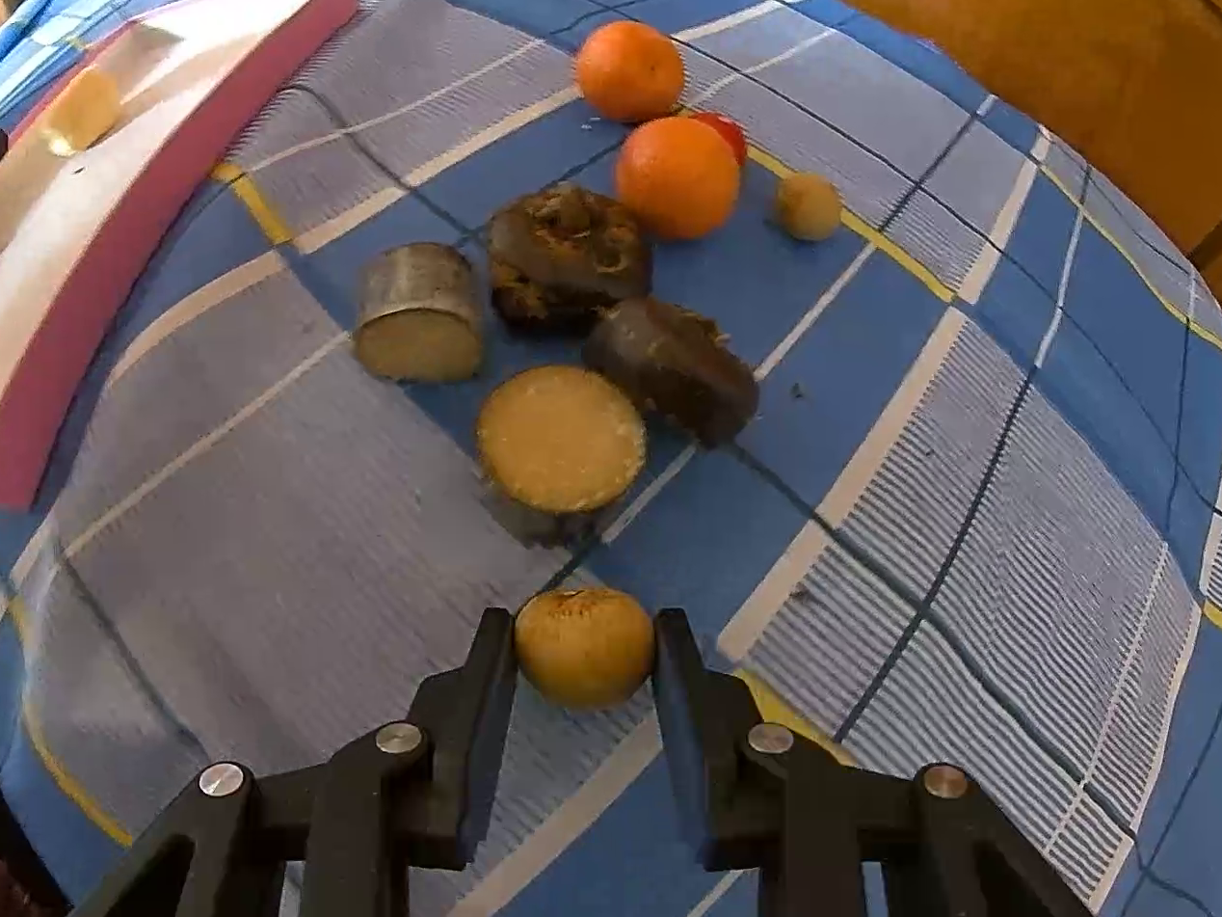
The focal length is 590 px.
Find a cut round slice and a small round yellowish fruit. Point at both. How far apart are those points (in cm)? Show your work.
Cut round slice: pixel (562, 440), depth ≈ 12.3 cm
Small round yellowish fruit: pixel (586, 647), depth ≈ 10.5 cm
Gap in the image plane ≈ 3.9 cm
Depth gap = 12.3 − 10.5 = 1.8 cm
Total distance = √(gap in the image plane² + depth gap²) = √(3.9² + 1.8²) = 4.3 cm
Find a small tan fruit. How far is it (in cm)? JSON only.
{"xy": [807, 205], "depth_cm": 17.1}
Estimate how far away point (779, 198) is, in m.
0.17
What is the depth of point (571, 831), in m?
0.11
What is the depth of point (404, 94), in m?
0.20
